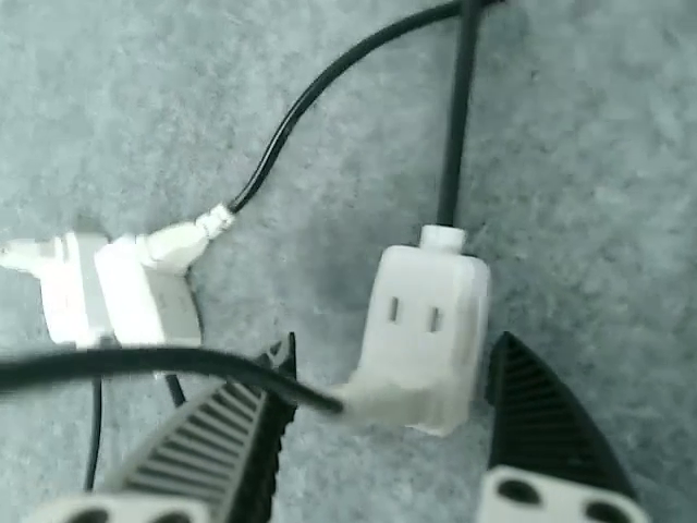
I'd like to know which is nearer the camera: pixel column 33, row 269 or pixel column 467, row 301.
pixel column 467, row 301
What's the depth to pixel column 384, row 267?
14.3 cm
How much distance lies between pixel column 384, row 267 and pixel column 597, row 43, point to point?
8.3 cm
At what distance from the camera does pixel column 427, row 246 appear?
14.1 cm
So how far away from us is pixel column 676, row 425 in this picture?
12.0 cm
